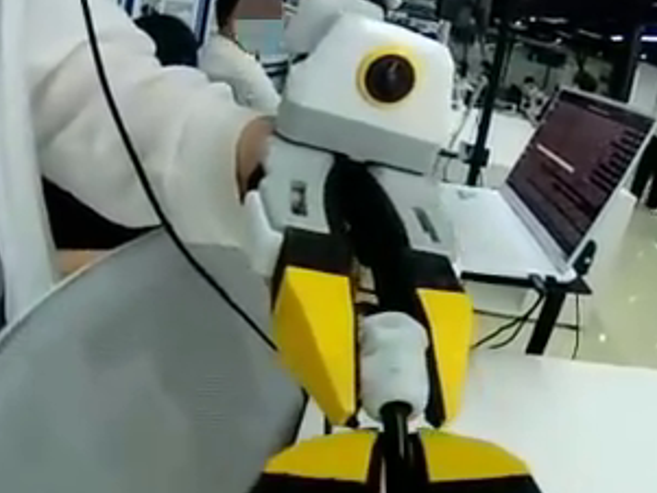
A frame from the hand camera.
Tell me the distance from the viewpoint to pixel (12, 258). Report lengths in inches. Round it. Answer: 9
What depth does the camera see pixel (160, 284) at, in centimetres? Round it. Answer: 34
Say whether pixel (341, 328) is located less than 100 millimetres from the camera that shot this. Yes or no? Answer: No.
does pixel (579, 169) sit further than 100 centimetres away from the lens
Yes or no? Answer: No.
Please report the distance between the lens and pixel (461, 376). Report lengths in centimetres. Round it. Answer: 13
